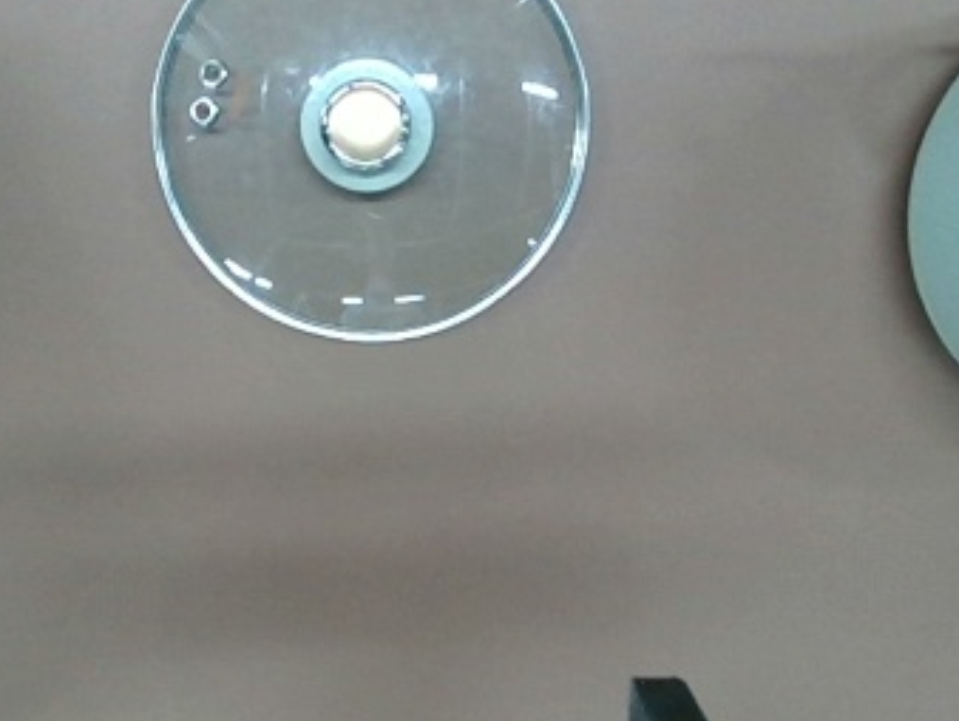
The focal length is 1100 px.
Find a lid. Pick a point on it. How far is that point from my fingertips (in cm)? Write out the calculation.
Where the fingertips would meet: pixel (308, 703), depth ~ 16.4 cm
Lid: pixel (373, 92), depth ~ 58.8 cm
Ahead = object depth - fingertip depth = 58.8 - 16.4 = 42.4 cm
Right of the fingertips ~ 0.8 cm
Down from the fingertips ~ -16.7 cm
Straight-line distance = sqrt(ahead**2 + right**2 + down**2) = sqrt(42.4**2 + 0.8**2 + (-16.7)**2) = 45.6 cm
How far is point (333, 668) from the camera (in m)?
0.646
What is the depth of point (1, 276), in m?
0.621
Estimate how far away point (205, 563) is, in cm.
63.9
